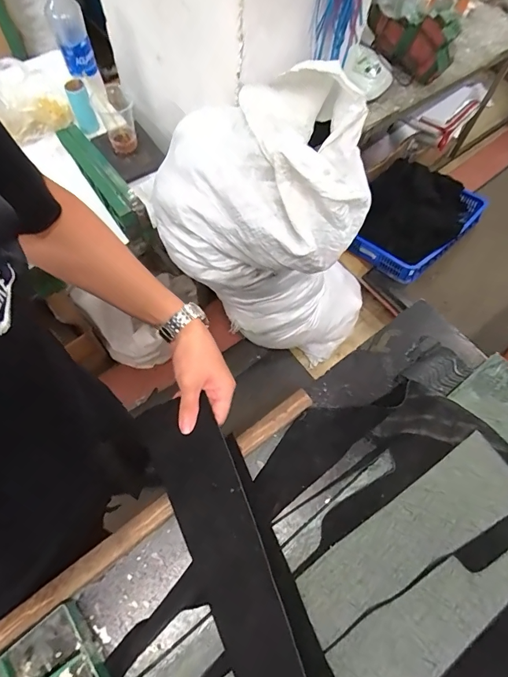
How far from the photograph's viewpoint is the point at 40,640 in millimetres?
451

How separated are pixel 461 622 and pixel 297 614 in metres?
0.192

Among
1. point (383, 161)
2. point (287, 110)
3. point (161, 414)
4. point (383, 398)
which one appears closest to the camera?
point (161, 414)

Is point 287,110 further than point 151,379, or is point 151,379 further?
point 151,379

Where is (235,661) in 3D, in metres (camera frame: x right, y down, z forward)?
(-0.019, 0.340, 0.413)

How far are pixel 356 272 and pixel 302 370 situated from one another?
0.595 meters

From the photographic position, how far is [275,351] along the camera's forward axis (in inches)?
61.63

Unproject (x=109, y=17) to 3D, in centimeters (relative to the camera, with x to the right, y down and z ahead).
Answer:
(-42.6, -94.9, 115.6)

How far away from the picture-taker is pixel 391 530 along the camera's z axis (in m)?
0.497

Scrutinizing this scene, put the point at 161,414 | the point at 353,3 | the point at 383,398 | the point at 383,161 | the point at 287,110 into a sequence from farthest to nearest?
the point at 383,161 → the point at 353,3 → the point at 287,110 → the point at 383,398 → the point at 161,414

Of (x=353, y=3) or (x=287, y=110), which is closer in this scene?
(x=287, y=110)

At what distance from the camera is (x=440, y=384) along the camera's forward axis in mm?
585

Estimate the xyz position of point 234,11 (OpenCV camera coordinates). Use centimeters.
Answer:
(-4.0, -68.0, 81.5)

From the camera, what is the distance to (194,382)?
49.3cm

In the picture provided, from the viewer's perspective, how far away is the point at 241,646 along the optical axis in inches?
16.35

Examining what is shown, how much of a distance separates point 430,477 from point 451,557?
0.094 meters

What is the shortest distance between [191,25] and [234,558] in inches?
43.88

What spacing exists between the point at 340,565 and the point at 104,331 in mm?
1157

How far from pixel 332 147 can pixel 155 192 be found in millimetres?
398

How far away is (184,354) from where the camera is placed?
49.1cm

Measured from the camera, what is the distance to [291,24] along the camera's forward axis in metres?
0.875

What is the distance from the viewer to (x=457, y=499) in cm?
51.4

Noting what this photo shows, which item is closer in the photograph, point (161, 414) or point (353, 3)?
point (161, 414)
